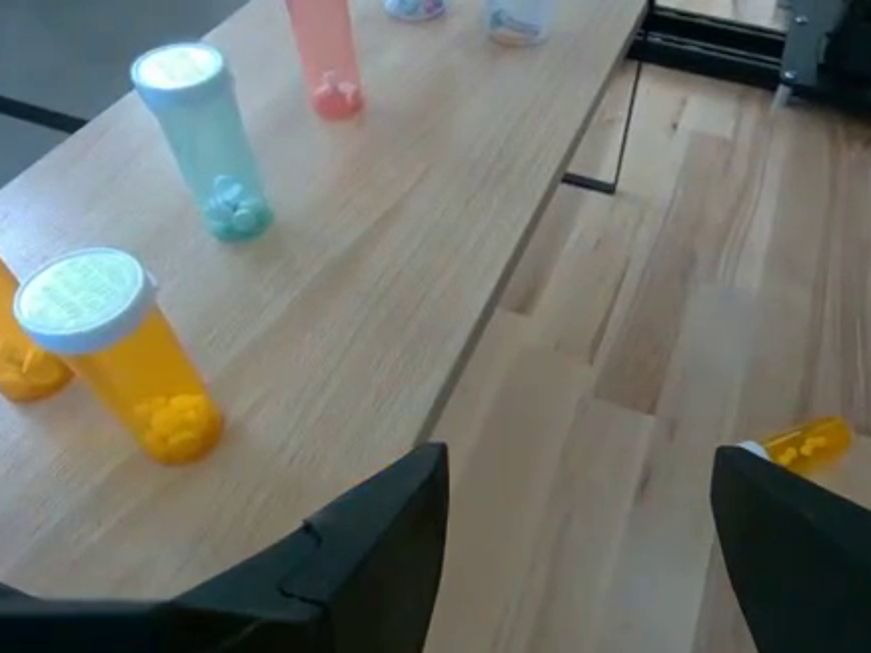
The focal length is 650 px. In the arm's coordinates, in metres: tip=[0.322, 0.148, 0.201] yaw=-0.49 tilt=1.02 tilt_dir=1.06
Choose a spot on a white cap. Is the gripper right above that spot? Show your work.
White cap: pixel (86, 298)
Going straight down, the gripper lands: below the image
Gap right in the image ≈ -0.109 m
Gap up in the image ≈ 0.046 m
Image right, in the arm's axes = (cos(yaw), sin(yaw)) = (cos(-0.49), sin(-0.49)) = (0.882, -0.471)
Image up, in the arm's axes = (-sin(yaw), cos(yaw)) = (0.471, 0.882)
Move = gap right × image right + gap up × image up = -0.109 × (0.882, -0.471) + 0.046 × (0.471, 0.882) = (-0.074, 0.092) m
Target = tip + move = (0.322, 0.148) + (-0.074, 0.092) = (0.248, 0.240) m
Length of the move = √((-0.074)² + 0.092²) = 0.118 m
Lined up (within 0.02 m)? 0.118 ≥ 0.02, so no
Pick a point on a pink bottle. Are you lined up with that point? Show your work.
Pink bottle: pixel (336, 102)
Going straight down, the gripper lands: below the image
Gap right in the image ≈ -0.095 m
Gap up in the image ≈ 0.214 m
Image right, in the arm's axes = (cos(yaw), sin(yaw)) = (cos(-0.49), sin(-0.49)) = (0.882, -0.471)
Image up, in the arm's axes = (-sin(yaw), cos(yaw)) = (0.471, 0.882)
Move = gap right × image right + gap up × image up = -0.095 × (0.882, -0.471) + 0.214 × (0.471, 0.882) = (0.017, 0.233) m
Target = tip + move = (0.322, 0.148) + (0.017, 0.233) = (0.339, 0.381) m
Length of the move = √(0.017² + 0.233²) = 0.234 m
Lined up (within 0.02 m)? 0.234 ≥ 0.02, so no
